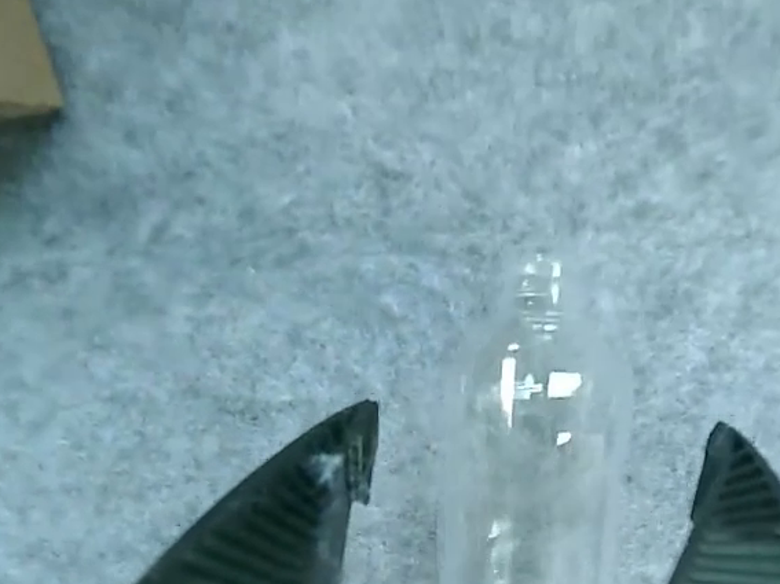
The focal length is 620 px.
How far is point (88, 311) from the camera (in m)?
0.153
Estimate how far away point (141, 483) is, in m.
0.168
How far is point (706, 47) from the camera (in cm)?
13.7
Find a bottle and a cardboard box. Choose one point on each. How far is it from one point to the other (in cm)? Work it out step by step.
Bottle: at (537, 417), depth ≈ 16.4 cm
Cardboard box: at (19, 87), depth ≈ 12.3 cm
Gap in the image plane ≈ 13.1 cm
Depth gap = 16.4 − 12.3 = 4.1 cm
Straight-line distance = √(gap in the image plane² + depth gap²) = √(13.1² + 4.1²) = 13.7 cm
